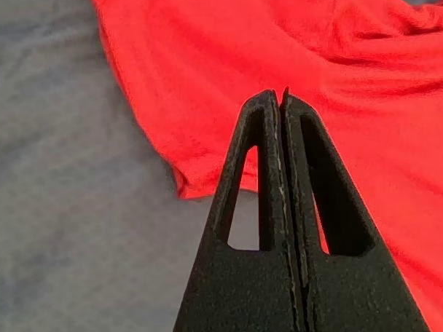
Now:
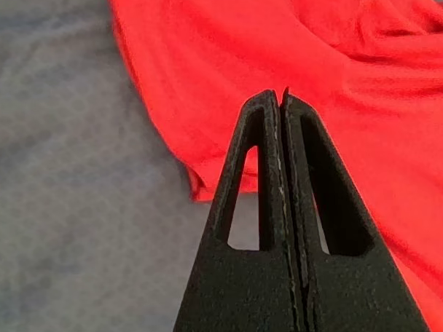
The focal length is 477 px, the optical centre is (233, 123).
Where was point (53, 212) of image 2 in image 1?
[45, 209]
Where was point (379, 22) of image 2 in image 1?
[355, 26]
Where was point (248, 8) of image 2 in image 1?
[229, 14]
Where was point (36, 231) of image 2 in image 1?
[29, 228]
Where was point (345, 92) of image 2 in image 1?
[323, 93]
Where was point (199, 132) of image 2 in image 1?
[183, 132]
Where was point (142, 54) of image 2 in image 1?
[128, 59]
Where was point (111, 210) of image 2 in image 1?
[100, 207]
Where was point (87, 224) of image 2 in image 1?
[77, 221]
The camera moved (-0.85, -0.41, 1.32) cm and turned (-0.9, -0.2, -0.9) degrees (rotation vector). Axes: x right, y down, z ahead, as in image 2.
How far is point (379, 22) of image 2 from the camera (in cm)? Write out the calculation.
Same point in image 1: (355, 26)
Lens distortion: small
Corrected for the turn = (355, 26) rotated by (0.9, 0.2, 0.9) degrees = (359, 20)
Parallax in x = 359 - 379 = -20 px
Pixels from centre = 359 - 233 = 126 px
Depth = (focal length * move right - pixels from centre * move ahead) / parallax = (477 * (-0.85) - 126 * 1.32) / (-20) = (-405.45 - 166.32) / (-20) = -571.77 / (-20) = 28.6 cm
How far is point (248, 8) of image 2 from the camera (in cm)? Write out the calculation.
Same point in image 1: (229, 14)
Lens distortion: small
Corrected for the turn = (229, 14) rotated by (0.9, 0.2, 0.9) degrees = (232, 6)
Parallax in x = 232 - 248 = -16 px
Pixels from centre = 232 - 233 = -1 px
Depth = (focal length * move right - pixels from centre * move ahead) / parallax = (477 * (-0.85) - (-1) * 1.32) / (-16) = (-405.45 - (-1.32)) / (-16) = -404.13 / (-16) = 25.3 cm
